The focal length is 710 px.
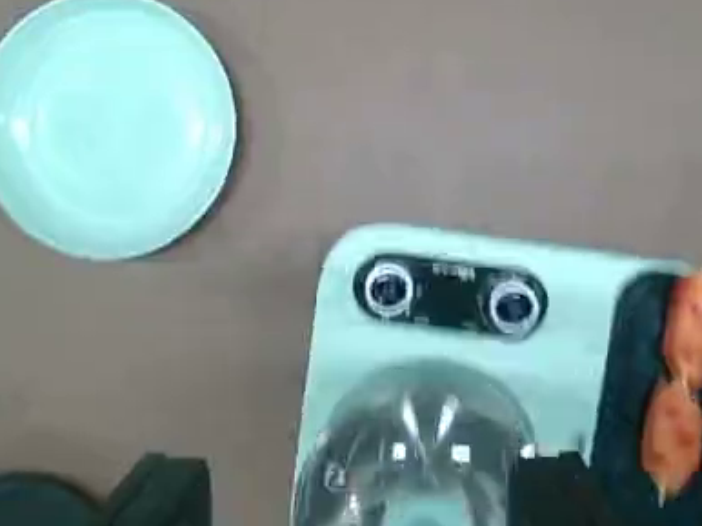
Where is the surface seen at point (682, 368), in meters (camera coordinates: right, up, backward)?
(0.217, -0.069, -0.444)

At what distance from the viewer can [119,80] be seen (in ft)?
1.795

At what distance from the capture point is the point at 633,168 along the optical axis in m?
0.513

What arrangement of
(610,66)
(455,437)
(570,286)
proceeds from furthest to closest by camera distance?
(610,66)
(570,286)
(455,437)

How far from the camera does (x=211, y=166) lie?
538 millimetres

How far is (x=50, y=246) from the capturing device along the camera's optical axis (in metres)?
0.569

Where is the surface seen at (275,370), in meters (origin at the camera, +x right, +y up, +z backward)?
(-0.058, -0.083, -0.557)

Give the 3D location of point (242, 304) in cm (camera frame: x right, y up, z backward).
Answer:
(-8.3, -3.2, -55.6)

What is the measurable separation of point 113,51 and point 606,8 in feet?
1.224

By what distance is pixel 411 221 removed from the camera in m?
0.536

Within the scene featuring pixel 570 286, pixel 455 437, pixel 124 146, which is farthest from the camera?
pixel 124 146

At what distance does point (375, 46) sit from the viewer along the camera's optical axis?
0.529 m

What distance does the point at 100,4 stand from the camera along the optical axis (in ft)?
1.744

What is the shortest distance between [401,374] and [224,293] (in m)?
0.170

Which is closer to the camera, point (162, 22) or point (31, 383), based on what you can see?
point (162, 22)

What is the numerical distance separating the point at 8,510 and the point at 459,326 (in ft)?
1.278

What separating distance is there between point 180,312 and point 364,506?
246 mm

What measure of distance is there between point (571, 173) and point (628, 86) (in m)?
0.078

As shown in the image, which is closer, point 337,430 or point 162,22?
point 337,430

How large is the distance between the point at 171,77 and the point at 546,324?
0.331 meters

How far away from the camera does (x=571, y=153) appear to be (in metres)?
0.518

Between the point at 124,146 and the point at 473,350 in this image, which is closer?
the point at 473,350

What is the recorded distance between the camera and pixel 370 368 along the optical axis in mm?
486
